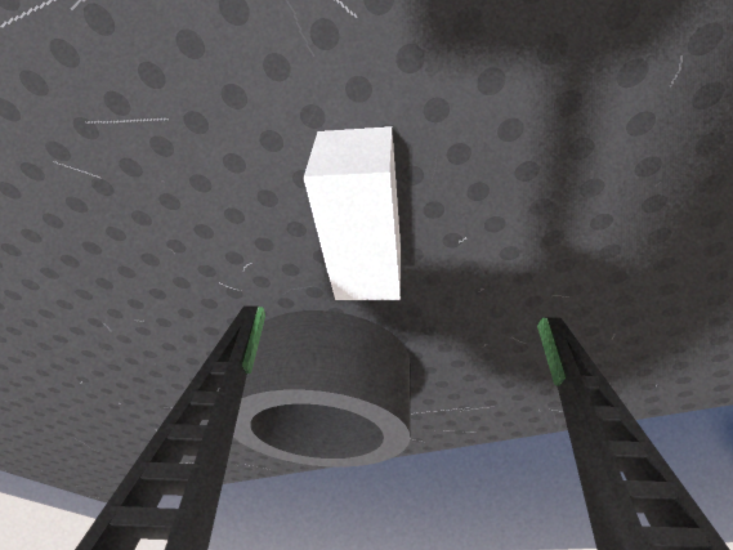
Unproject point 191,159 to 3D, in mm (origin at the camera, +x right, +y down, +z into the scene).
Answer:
(-70, -47, 166)

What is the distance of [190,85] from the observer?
0.144m

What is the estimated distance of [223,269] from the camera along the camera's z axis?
0.213m

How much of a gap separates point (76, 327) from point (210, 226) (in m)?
0.142

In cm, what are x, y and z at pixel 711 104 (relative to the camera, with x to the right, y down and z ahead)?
(11.6, -5.7, 13.5)

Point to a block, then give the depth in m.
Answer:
(357, 211), 0.141 m

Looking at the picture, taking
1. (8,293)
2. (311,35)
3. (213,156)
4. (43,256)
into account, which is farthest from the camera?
(8,293)

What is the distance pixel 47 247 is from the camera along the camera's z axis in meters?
0.211

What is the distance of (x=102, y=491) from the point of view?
54.5 cm

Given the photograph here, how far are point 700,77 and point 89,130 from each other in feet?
0.707

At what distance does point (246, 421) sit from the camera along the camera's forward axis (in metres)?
0.233

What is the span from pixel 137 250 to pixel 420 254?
14.0cm

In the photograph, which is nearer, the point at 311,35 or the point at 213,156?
the point at 311,35

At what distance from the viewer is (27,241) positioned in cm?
20.8

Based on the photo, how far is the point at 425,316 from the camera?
23.0 centimetres

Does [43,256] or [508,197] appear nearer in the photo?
[508,197]

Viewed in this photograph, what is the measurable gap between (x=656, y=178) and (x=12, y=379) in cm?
43.2

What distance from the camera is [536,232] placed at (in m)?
0.180
